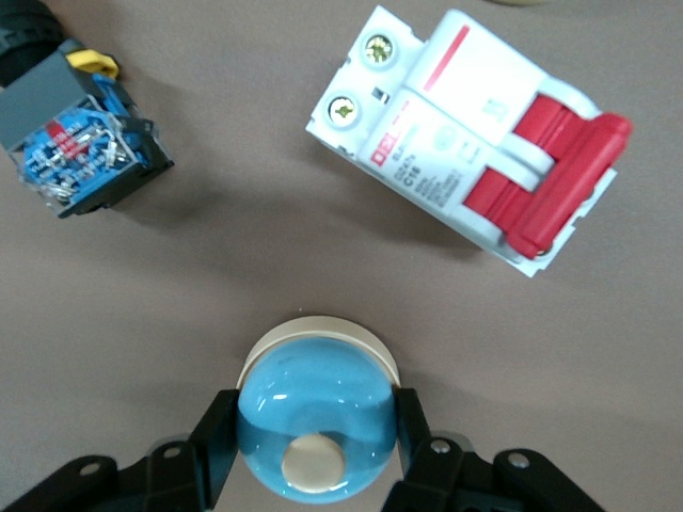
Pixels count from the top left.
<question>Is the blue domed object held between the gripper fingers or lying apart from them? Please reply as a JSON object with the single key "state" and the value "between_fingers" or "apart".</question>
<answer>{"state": "between_fingers"}</answer>
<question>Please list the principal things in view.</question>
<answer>The photo shows a white-and-red breaker, a glossy blue dome with a cream base and button, a dark device with a clear section showing blue parts, and black gripper fingers.</answer>
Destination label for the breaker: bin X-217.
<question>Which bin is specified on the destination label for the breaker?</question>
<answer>Bin X-217</answer>
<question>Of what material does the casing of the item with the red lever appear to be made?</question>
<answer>The casing appears to be made of hard plastic.</answer>
<question>At what distance from the camera does the point at x=317, y=428 appear?</question>
<answer>~5 in</answer>
